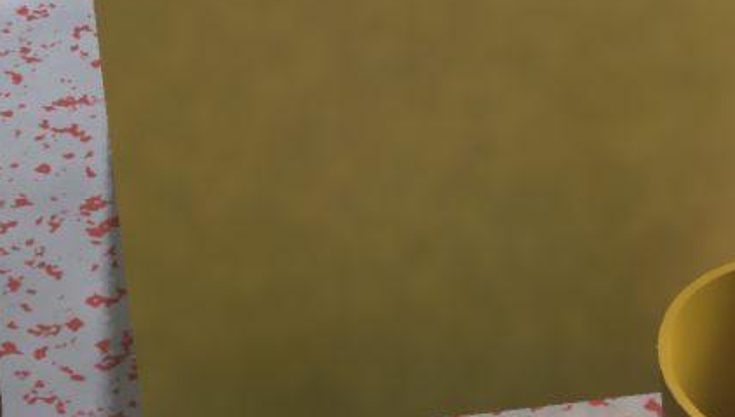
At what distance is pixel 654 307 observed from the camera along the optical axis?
28.59 inches

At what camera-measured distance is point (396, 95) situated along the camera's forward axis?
650 mm

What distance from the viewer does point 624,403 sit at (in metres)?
0.751

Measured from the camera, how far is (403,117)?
2.154 ft

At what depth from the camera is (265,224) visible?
67.8cm

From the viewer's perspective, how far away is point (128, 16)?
61.8 centimetres

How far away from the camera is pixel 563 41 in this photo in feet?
2.116
